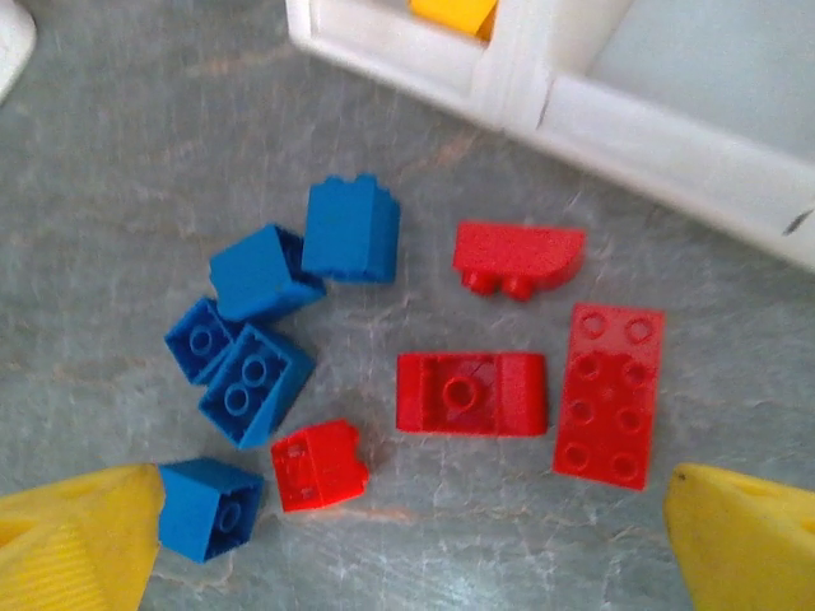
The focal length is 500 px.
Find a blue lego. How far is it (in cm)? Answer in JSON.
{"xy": [259, 279], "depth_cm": 22.4}
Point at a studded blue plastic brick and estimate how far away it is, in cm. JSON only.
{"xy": [213, 497], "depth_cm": 21.4}
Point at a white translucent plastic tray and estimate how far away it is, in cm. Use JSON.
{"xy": [680, 98], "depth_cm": 20.2}
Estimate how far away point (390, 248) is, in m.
0.229
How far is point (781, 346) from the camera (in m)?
0.179
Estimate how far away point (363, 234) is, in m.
0.209
